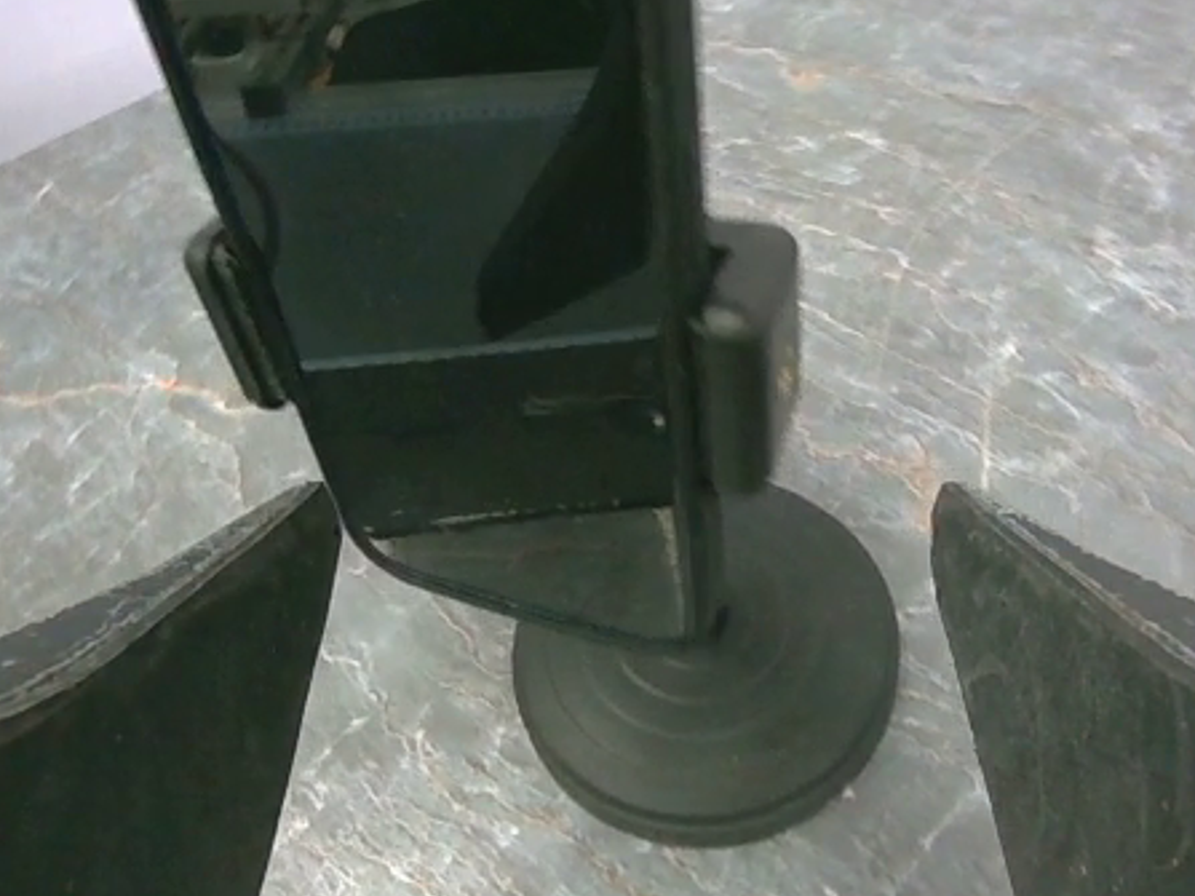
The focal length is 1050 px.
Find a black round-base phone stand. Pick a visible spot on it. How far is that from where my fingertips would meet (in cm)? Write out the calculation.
Where the fingertips would meet: pixel (634, 512), depth ≈ 14.9 cm
Black round-base phone stand: pixel (720, 739), depth ≈ 27.7 cm
Ahead = object depth − fingertip depth = 27.7 − 14.9 = 12.8 cm
Right of the fingertips ≈ 2.1 cm
Down from the fingertips ≈ 7.8 cm
Distance = √(ahead² + right² + down²) = √(12.8² + 2.1² + 7.8²) = 15.1 cm
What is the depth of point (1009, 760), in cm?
11.9
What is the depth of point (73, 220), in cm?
50.6
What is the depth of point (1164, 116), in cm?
44.7
